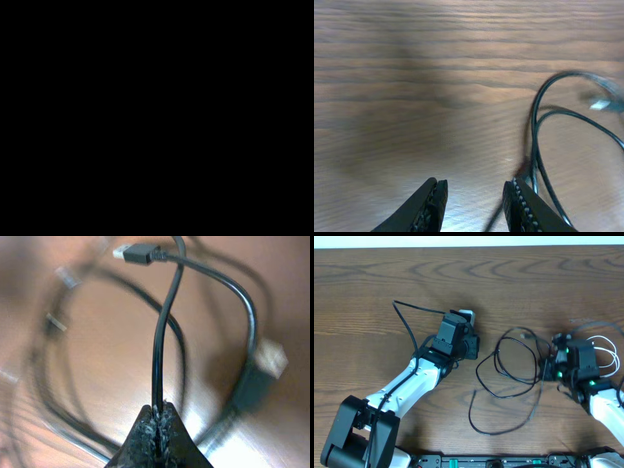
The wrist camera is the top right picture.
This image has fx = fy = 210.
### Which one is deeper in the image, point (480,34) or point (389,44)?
Point (480,34).

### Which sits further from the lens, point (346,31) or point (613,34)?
Point (613,34).

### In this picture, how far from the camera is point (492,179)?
0.17 metres.

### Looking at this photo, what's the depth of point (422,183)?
0.16 metres.

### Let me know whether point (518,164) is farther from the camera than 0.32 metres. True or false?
False.

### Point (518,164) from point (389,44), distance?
0.15 metres.

